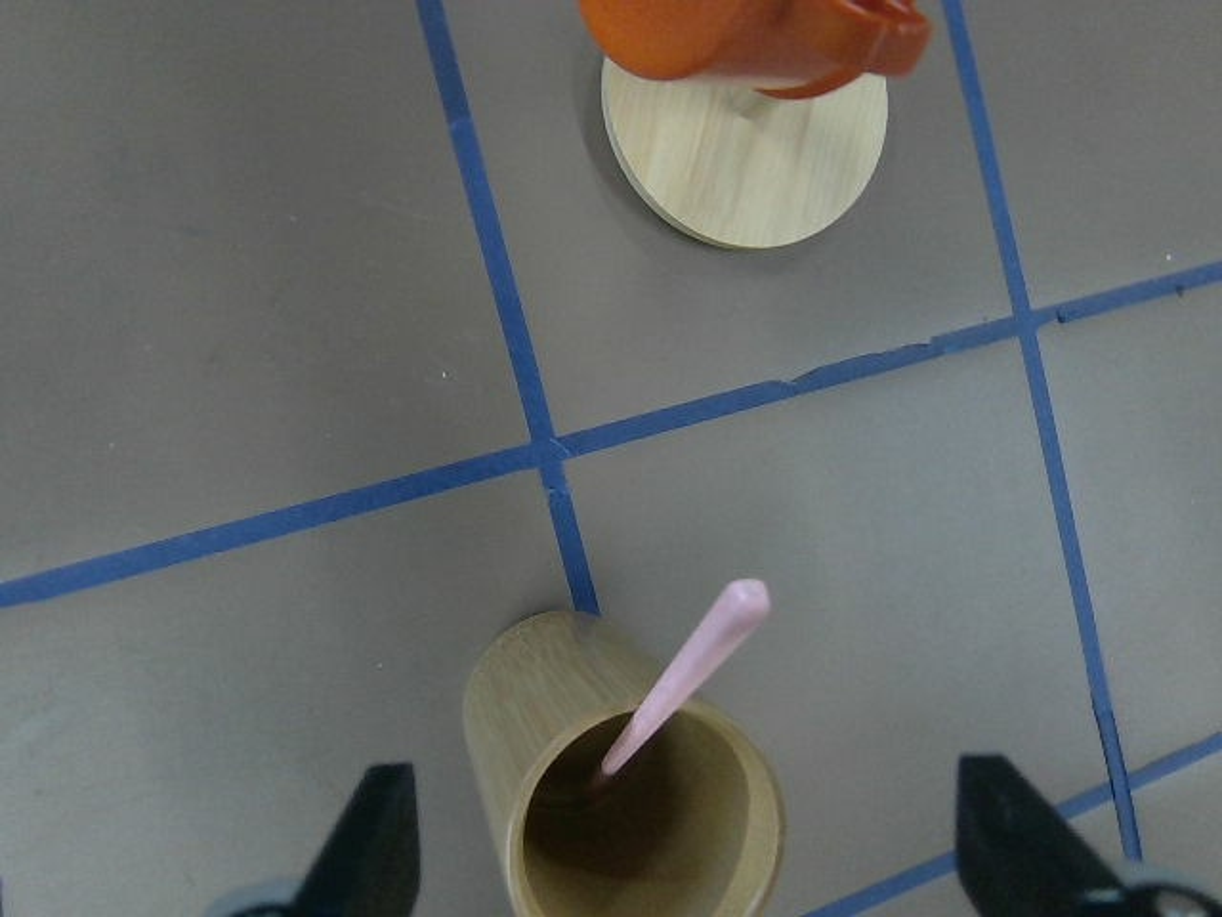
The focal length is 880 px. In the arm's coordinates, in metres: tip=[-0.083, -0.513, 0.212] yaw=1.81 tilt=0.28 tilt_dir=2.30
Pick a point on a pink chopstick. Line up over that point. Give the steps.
Pink chopstick: at (686, 690)
Where the gripper would land: (542, 639)
Error right in the image ≈ 0.016 m
Error up in the image ≈ 0.006 m (measured in the arm's xy plane; from this camera angle, the point appears below the landing spot)
Image right, in the arm's axes = (cos(yaw), sin(yaw)) = (cos(1.81), sin(1.81)) = (-0.237, 0.972)
Image up, in the arm's axes = (-sin(yaw), cos(yaw)) = (-0.972, -0.237)
Move = error right × image right + error up × image up = 0.016 × (-0.237, 0.972) + 0.006 × (-0.972, -0.237) = (-0.010, 0.014) m
New position = tip + move = (-0.083, -0.513) + (-0.010, 0.014) = (-0.093, -0.499) m
Distance to move = √((-0.010)² + 0.014²) = 0.017 m
Already lined up (within 0.02 m)? 0.017 < 0.02, so yes
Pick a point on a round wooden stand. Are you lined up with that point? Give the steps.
Round wooden stand: at (749, 170)
Where the gripper would land: (542, 639)
Error right in the image ≈ 0.094 m
Error up in the image ≈ 0.187 m
Image right, in the arm's axes = (cos(yaw), sin(yaw)) = (cos(1.81), sin(1.81)) = (-0.237, 0.972)
Image up, in the arm's axes = (-sin(yaw), cos(yaw)) = (-0.972, -0.237)
Move = error right × image right + error up × image up = 0.094 × (-0.237, 0.972) + 0.187 × (-0.972, -0.237) = (-0.204, 0.047) m
New position = tip + move = (-0.083, -0.513) + (-0.204, 0.047) = (-0.287, -0.466) m
Distance to move = √((-0.204)² + 0.047²) = 0.209 m
Lined up (within 0.02 m)? 0.209 ≥ 0.02, so no
